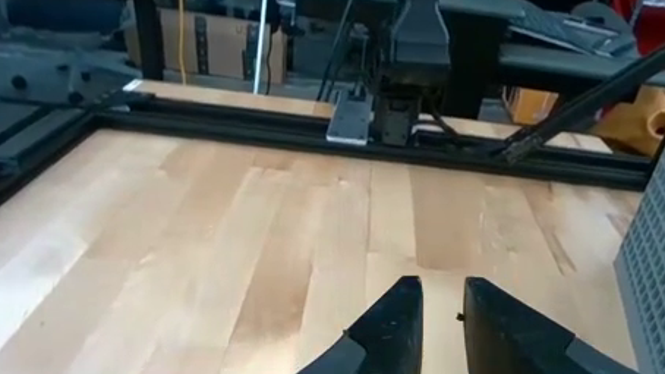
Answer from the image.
Can you tell how far the surface at column 251, row 41 is from the camera? Tell me briefly.
=> I'd say 3064 mm.
Give me the range from the camera to the surface at column 220, row 103. Tell me briefly.
=> Close to 705 mm.
Could you estimate how far the surface at column 134, row 128 is from the camera? Tell me briefly.
=> Around 612 mm.
Hey, which is nearer the camera, the surface at column 481, row 11 or the surface at column 342, row 185? Tell me briefly.
=> That would be the surface at column 342, row 185.
What's the camera's distance to the surface at column 409, row 200? Tell me briefly.
=> Maybe 524 mm.
